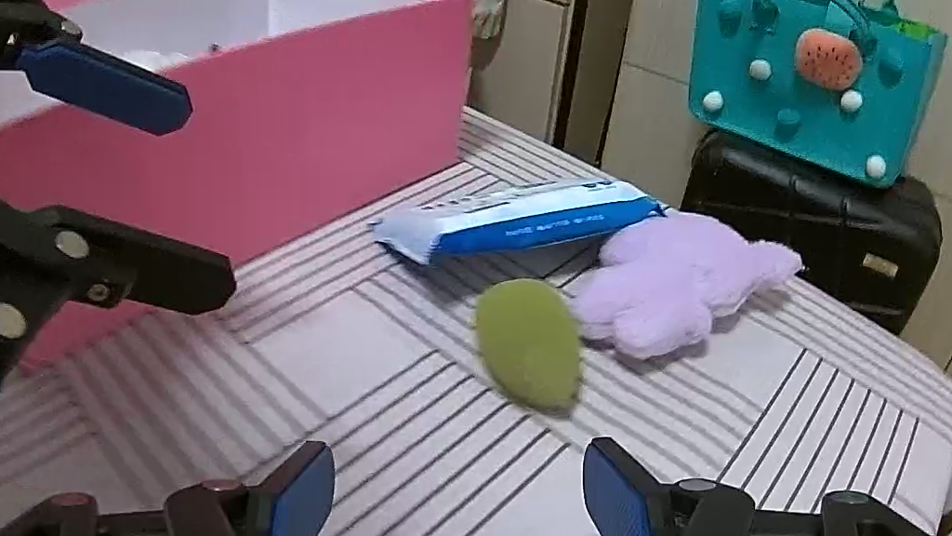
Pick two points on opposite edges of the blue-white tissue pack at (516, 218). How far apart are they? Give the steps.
True size ≈ 13.3 cm
Edge pixels: (376, 240), (652, 197)
Size in the image = √((652 − 376)² + (240 − 197)²) = 279 px
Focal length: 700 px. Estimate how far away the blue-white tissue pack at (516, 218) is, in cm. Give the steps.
Depth = focal length × true size ÷ size in the image = 700 × 13.3 ÷ 279 = 33.4 cm
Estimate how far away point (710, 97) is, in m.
0.803
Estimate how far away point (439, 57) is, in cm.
35.2
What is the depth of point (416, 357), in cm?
28.4
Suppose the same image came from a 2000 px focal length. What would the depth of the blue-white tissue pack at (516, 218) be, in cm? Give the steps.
Depth = focal length × true size ÷ size in the image = 2000 × 13.3 ÷ 279 = 95.3 cm
